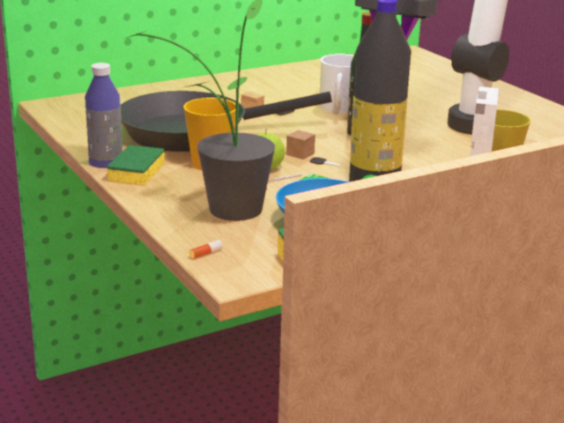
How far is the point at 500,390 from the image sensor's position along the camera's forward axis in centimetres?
135.3

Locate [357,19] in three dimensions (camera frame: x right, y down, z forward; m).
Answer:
(0.180, -0.457, 2.351)

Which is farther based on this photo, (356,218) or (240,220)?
(240,220)

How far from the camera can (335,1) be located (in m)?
2.299

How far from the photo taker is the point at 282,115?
6.455ft

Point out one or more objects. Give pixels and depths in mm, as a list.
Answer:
- pan [173, 119]: 1923 mm
- bottle [102, 118]: 1663 mm

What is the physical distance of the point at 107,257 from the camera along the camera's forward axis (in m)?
2.252

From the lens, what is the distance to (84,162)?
1.723 metres

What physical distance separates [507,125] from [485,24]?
0.697 ft

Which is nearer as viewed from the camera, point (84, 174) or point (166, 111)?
point (84, 174)

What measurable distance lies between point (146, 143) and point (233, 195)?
0.348 m

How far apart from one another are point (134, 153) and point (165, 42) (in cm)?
50.3

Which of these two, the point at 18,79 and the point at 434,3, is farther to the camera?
the point at 18,79

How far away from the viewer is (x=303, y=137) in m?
1.758

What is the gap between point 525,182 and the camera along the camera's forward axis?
121.8cm

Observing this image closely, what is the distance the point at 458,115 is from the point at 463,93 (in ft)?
0.138

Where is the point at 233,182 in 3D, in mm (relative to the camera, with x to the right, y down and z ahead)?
(-74, -43, 1485)

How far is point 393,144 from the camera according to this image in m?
1.603
